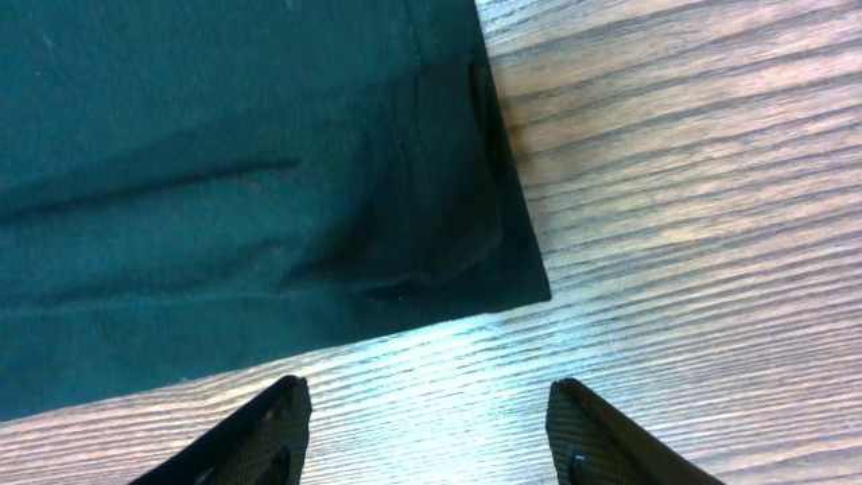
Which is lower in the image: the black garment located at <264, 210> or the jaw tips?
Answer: The jaw tips.
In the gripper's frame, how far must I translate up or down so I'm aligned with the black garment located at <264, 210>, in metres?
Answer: 0.021 m up.
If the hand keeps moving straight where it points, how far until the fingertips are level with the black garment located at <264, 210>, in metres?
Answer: Approximately 0.060 m.
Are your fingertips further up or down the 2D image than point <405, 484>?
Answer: Up.
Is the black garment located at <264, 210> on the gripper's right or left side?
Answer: left
